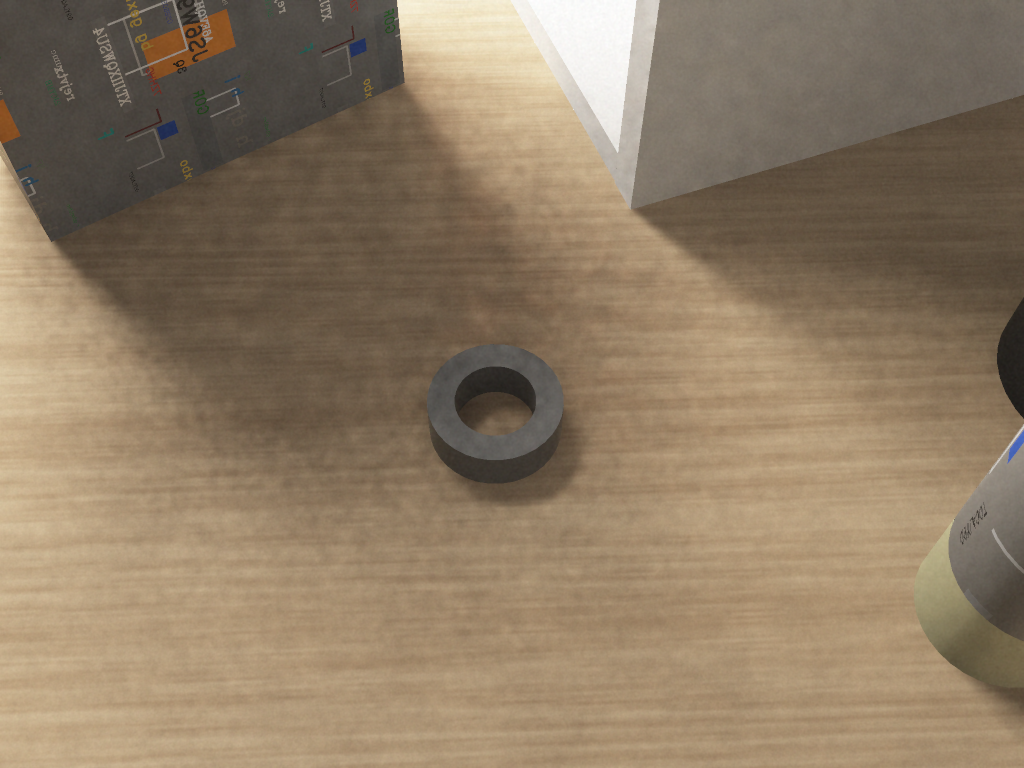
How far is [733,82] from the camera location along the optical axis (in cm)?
48.5

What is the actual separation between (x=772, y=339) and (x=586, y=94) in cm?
15.0

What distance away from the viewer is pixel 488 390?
0.475 m

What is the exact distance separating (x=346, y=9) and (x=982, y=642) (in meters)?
0.369

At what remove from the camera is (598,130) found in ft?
1.774

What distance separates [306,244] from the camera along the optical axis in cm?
51.8

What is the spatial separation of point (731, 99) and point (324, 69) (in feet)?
0.615

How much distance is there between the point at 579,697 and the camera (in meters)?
0.407

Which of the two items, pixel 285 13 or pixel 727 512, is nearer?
pixel 727 512

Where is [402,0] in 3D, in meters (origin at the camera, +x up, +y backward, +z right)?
(0.202, -0.608, -0.058)

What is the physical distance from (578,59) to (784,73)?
0.109 metres

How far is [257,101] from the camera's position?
20.75 inches

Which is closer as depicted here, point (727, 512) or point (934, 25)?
point (727, 512)

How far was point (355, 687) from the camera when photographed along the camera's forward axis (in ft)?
1.341

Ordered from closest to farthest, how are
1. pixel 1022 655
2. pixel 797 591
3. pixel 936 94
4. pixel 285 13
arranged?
1. pixel 1022 655
2. pixel 797 591
3. pixel 285 13
4. pixel 936 94

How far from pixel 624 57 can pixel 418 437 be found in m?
0.223

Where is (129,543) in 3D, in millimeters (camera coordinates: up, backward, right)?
(-60, -438, -145)

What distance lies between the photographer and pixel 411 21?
0.599 metres

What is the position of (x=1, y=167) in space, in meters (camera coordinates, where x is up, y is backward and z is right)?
(0.101, -0.542, -0.239)

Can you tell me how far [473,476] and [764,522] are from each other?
0.114 meters

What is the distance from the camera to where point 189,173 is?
535 millimetres

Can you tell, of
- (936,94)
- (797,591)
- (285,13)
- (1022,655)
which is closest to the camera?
(1022,655)
